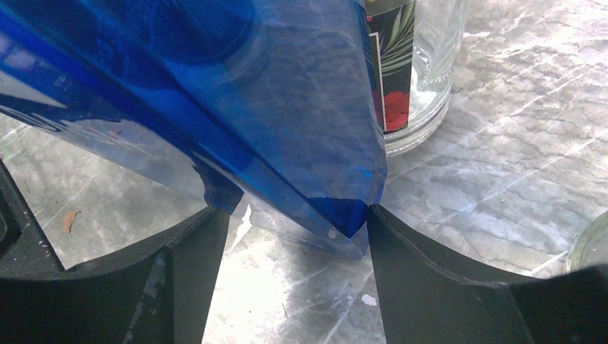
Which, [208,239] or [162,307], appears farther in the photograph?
[208,239]

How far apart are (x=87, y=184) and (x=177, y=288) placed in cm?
22.1

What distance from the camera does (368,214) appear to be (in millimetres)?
143

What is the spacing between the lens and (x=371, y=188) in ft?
0.474

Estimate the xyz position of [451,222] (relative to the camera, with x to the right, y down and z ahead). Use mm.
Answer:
(81, 28, 172)

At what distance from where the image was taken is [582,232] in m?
0.153

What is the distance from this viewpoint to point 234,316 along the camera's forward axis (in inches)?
7.43

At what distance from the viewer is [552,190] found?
0.534 ft

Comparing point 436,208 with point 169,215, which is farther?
point 169,215

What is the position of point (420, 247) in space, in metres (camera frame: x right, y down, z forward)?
(0.033, 0.022, 0.091)

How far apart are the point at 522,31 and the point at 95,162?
333mm

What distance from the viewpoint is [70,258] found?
0.787 ft

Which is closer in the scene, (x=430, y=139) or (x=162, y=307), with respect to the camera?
(x=162, y=307)

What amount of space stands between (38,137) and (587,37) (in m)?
0.441

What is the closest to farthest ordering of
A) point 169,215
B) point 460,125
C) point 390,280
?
point 390,280
point 460,125
point 169,215

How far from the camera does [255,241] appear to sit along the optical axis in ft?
0.661

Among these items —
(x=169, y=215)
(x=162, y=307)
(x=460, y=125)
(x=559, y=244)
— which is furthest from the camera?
(x=169, y=215)

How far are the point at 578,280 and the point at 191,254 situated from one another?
98 mm

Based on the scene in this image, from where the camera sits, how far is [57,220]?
257mm

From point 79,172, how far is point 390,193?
10.05 inches

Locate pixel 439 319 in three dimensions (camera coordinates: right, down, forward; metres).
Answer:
(0.028, 0.031, 0.066)

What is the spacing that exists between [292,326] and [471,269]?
0.131m

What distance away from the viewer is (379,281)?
123mm
